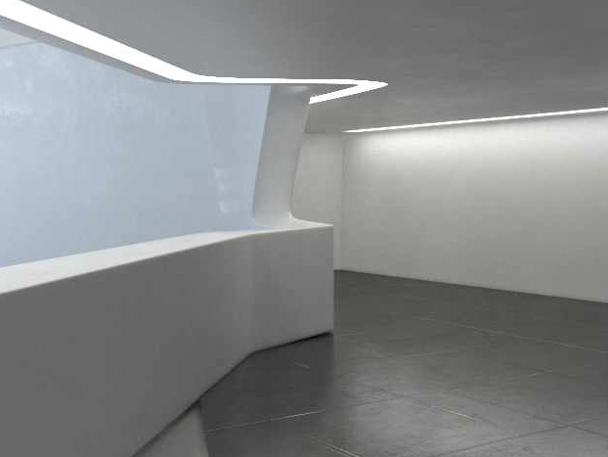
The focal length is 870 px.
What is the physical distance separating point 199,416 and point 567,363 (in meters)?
5.11

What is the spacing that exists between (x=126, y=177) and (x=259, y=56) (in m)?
9.99

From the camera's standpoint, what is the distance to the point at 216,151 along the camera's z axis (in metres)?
17.5

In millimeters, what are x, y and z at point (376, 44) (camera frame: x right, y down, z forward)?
(787, -1984, 9265)

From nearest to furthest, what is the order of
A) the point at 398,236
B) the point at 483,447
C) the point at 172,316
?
the point at 483,447
the point at 172,316
the point at 398,236

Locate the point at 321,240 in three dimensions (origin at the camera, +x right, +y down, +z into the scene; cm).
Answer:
(27, 18, 1366)

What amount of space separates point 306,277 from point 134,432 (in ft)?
19.6

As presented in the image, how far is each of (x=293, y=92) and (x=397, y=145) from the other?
353 inches

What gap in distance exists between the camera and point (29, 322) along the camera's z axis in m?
5.70

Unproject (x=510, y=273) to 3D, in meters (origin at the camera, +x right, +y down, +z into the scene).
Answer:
(4.67, 1.01, 19.68)

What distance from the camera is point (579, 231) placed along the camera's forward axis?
18.1 meters

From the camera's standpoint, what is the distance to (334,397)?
9.68 m

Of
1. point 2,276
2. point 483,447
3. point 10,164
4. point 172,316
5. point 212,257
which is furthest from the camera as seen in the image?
point 10,164

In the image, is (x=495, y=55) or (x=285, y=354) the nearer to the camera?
(x=495, y=55)

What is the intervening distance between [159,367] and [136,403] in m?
0.66

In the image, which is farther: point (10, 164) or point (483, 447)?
point (10, 164)

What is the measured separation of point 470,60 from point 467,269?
10729 millimetres

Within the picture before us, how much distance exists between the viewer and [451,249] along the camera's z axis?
21.2m

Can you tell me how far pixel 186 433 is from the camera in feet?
28.4

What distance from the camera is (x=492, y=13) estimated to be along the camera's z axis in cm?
779

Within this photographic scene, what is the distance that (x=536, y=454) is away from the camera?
7.65m

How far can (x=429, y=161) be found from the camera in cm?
2169

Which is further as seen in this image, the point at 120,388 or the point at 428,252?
the point at 428,252
